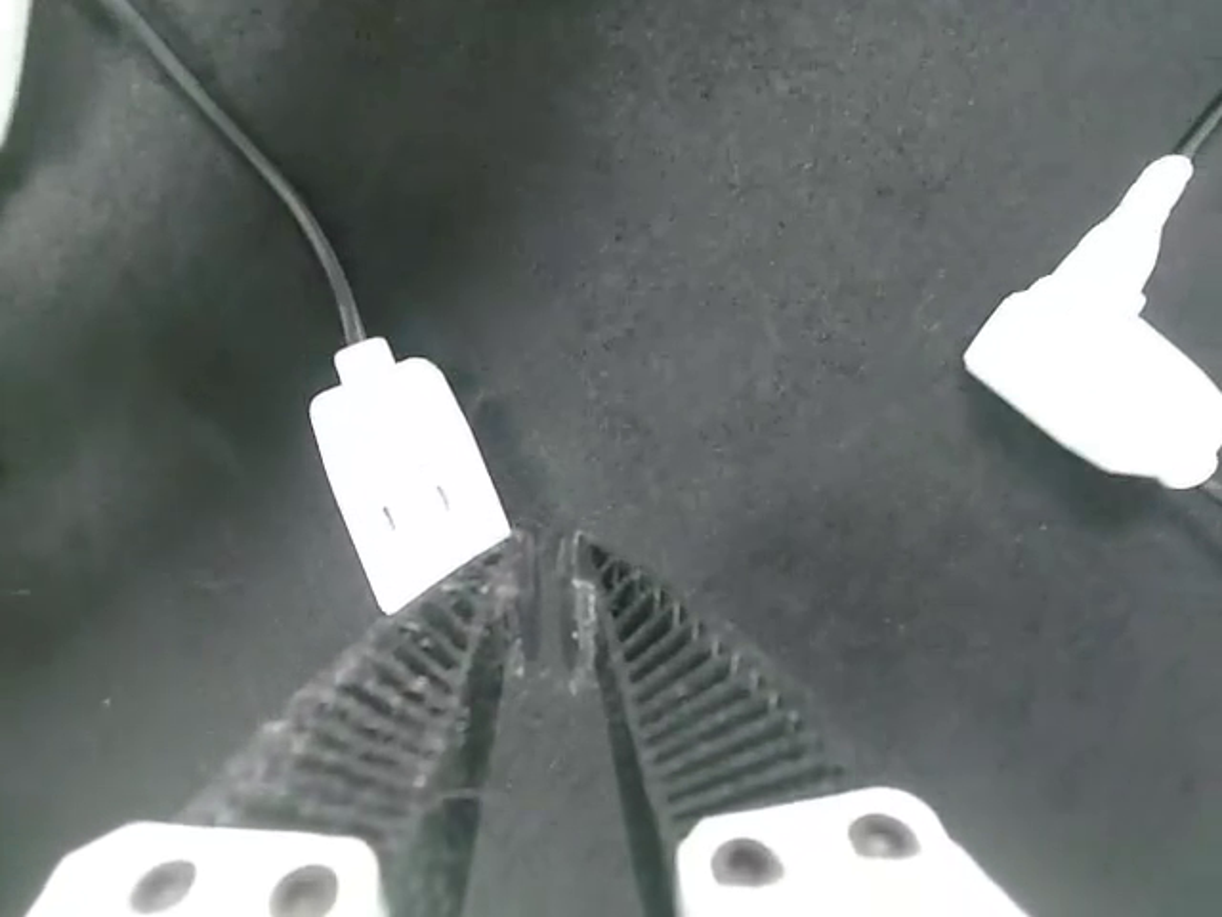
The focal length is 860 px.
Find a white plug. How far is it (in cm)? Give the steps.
Location: (417, 501)
Edge pixels: (335, 494), (473, 438)
Size in the image = sqrt((473 - 335)^2 + (494 - 438)^2) = 149 px
True size: about 3.1 cm
Depth = focal length * true size / size in the image = 860 * 3.1 / 149 = 17.9 cm
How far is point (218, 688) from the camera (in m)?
0.205
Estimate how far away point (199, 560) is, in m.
0.201
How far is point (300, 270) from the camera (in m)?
0.195
